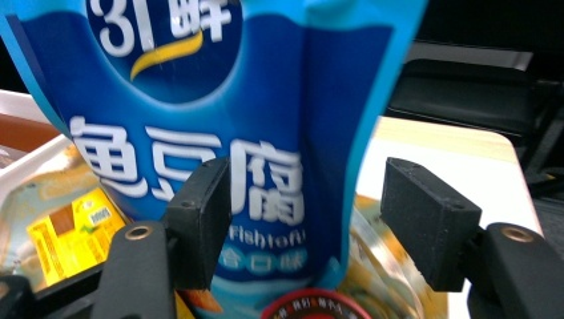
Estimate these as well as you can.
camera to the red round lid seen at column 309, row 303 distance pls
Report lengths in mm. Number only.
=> 145
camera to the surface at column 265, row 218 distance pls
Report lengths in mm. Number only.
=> 125
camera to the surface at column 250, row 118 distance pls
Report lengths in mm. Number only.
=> 110
